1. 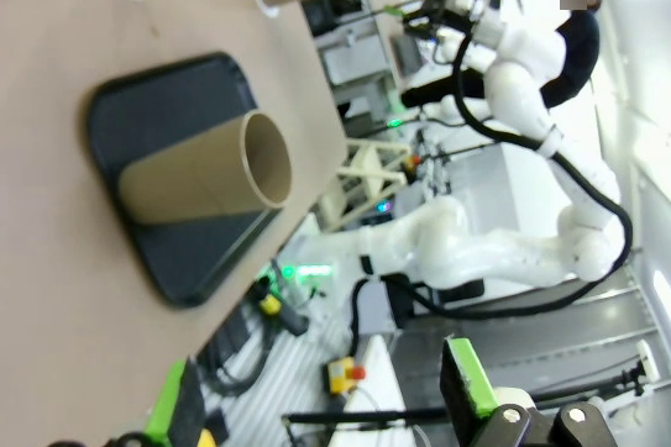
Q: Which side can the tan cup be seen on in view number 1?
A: Left.
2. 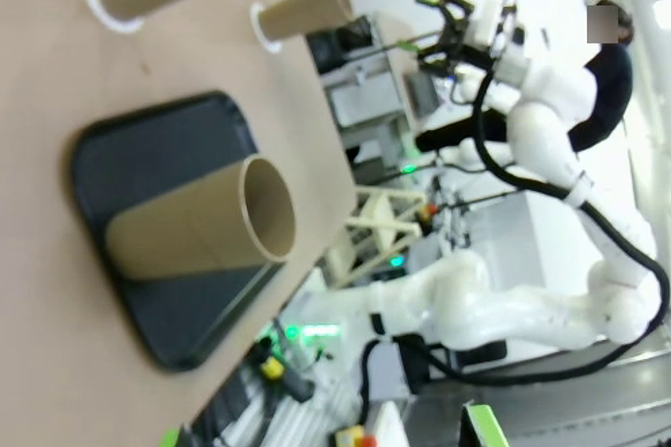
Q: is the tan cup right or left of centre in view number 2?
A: Left.
